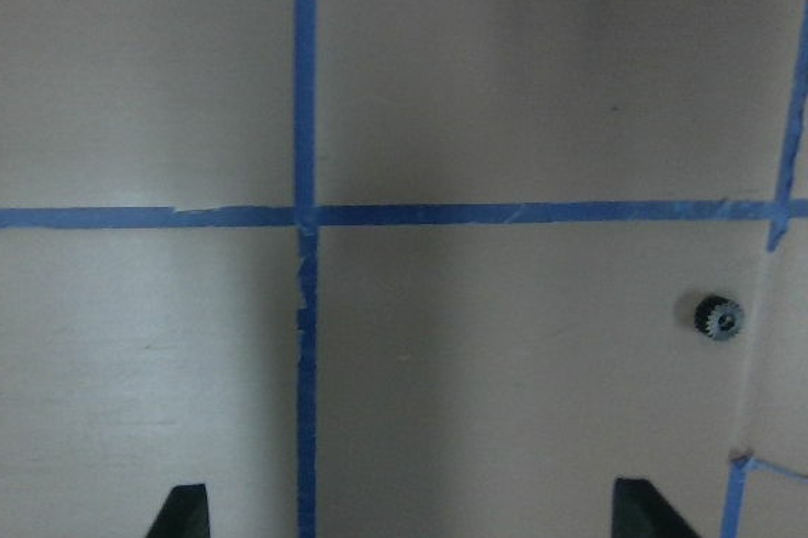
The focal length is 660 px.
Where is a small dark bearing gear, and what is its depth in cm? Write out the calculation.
Position in the image: (720, 316)
Edge pixels: (695, 318), (743, 318)
Apparent size = 743 - 695 = 48 px
True size ≈ 2.6 cm
Distance = focal length * true size / apparent size = 660 * 2.6 / 48 = 35.8 cm
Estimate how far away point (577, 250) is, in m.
0.337
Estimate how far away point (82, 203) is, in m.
0.314
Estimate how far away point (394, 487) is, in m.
0.359
